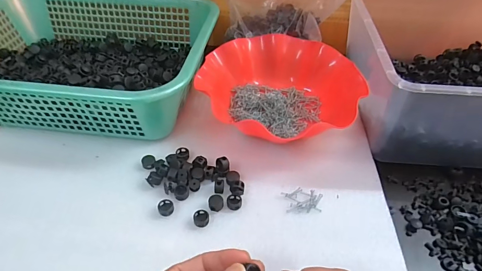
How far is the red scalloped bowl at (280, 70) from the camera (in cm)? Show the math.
Edges: (195, 74), (358, 106)
Physical span ≈ 24.4 cm
Span in the image = √((358 - 195)² + (106 - 74)²) = 166 px
Focal length ≈ 320 px
Distance = focal length × physical span / span in the image = 320 × 24.4 / 166 = 47.0 cm
